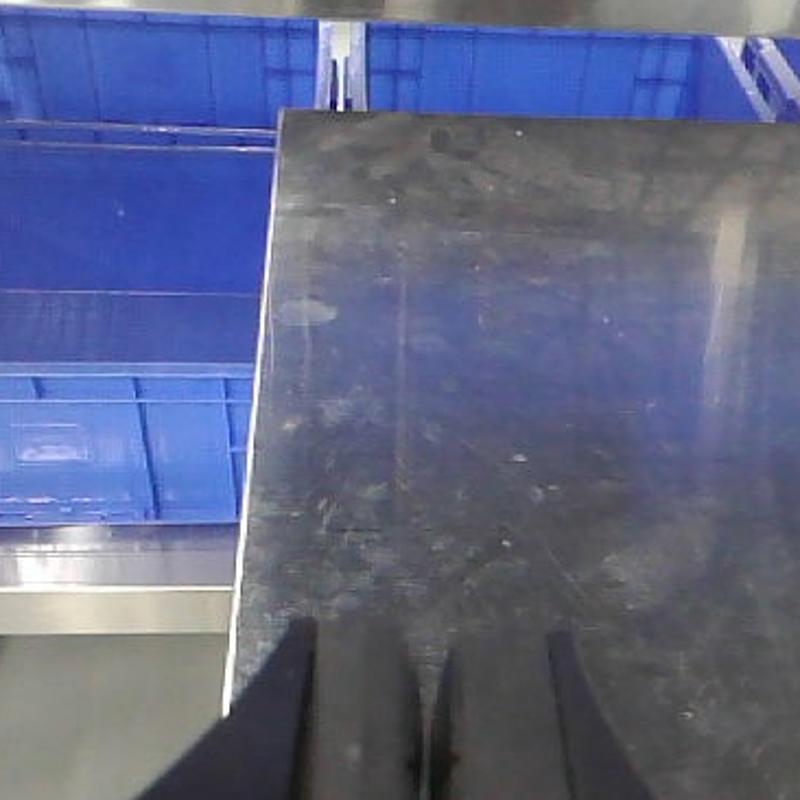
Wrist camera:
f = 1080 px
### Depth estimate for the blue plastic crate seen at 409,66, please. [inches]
~50.1 inches

